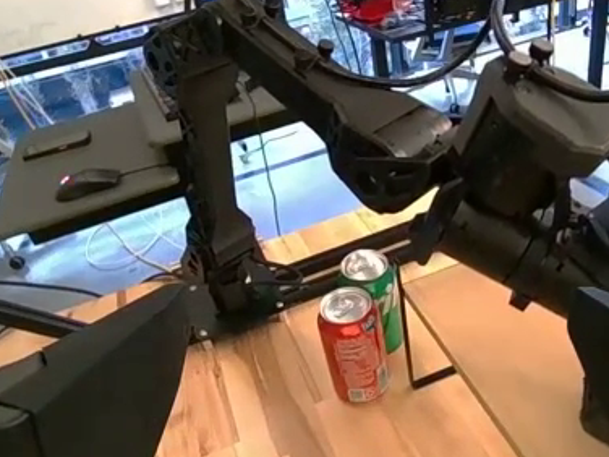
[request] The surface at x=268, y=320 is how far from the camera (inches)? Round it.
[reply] It's roughly 29 in from the lens.
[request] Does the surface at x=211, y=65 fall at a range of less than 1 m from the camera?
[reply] Yes
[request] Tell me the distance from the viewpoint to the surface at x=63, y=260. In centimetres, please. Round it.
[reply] Depth: 261 cm.
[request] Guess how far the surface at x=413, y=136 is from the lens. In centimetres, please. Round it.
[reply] Maybe 33 cm.
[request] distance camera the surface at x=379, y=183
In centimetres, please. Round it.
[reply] Roughly 33 cm from the viewpoint.
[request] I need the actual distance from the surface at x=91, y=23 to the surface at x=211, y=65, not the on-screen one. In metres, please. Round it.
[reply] About 2.79 m.
